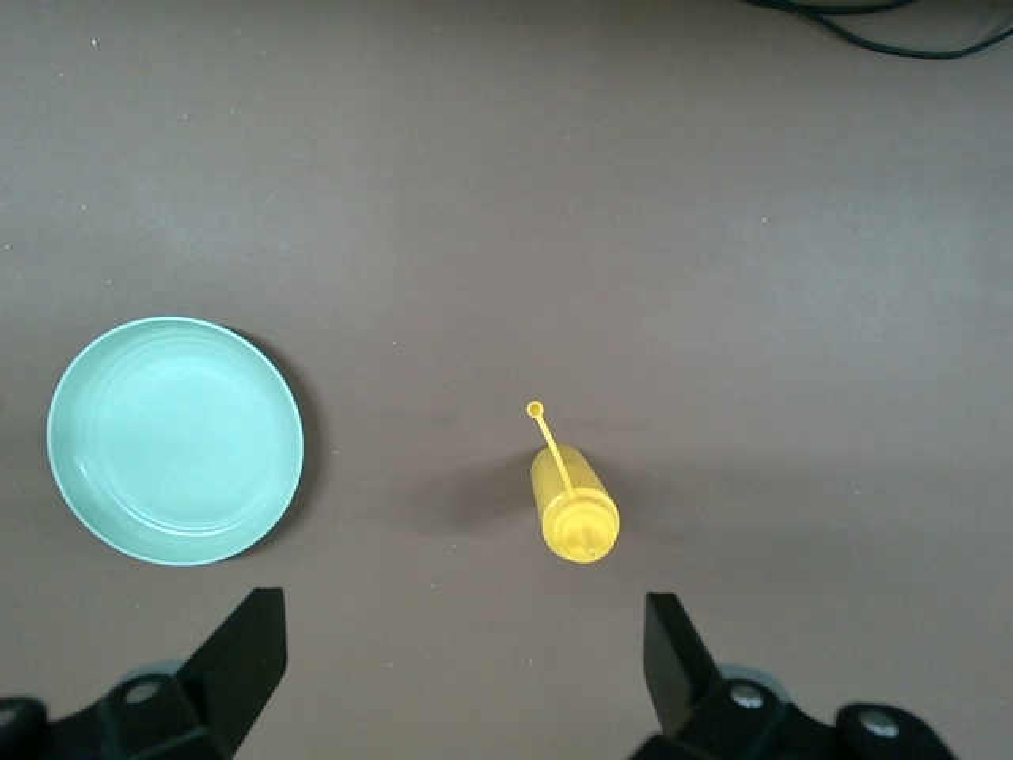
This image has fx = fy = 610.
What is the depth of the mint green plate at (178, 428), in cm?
47.4
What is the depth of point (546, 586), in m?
0.520
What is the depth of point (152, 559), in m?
0.483
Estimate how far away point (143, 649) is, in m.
0.517
